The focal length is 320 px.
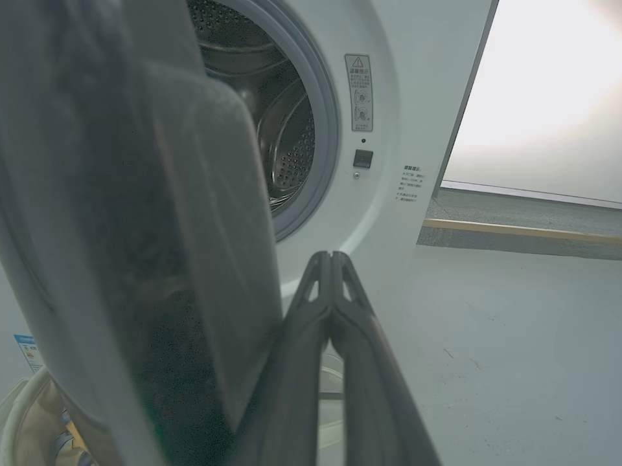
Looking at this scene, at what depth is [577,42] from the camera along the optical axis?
3.649 ft

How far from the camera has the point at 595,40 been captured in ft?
3.602

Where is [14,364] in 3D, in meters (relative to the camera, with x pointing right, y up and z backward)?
(-0.572, -0.253, -0.637)

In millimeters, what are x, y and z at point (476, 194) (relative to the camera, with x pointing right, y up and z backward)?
(774, 180, -1451)

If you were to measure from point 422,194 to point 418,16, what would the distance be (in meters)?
0.197

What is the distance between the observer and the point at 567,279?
43.50 inches

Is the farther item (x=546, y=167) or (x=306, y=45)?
(x=546, y=167)

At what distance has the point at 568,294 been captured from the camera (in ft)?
3.361

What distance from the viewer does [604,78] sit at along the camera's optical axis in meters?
1.163

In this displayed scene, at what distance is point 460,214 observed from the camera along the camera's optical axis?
1.251 metres

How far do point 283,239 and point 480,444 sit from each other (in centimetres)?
54.1

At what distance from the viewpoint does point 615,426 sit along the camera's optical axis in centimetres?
61.5

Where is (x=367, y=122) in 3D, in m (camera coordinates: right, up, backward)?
(0.066, 0.131, -0.372)

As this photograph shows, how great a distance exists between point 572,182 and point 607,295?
0.618 metres

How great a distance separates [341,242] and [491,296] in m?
0.777

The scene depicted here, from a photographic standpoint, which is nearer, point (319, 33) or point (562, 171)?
point (319, 33)

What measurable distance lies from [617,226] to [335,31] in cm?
167.3

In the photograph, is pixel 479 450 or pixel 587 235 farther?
pixel 587 235

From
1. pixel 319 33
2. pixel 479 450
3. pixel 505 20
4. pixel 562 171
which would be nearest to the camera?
pixel 319 33

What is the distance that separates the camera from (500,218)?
1.252m

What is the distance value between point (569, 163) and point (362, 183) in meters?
1.494

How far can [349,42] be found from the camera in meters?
0.329

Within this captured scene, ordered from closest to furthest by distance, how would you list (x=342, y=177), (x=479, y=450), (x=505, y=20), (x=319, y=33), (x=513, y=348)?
1. (x=319, y=33)
2. (x=342, y=177)
3. (x=479, y=450)
4. (x=513, y=348)
5. (x=505, y=20)
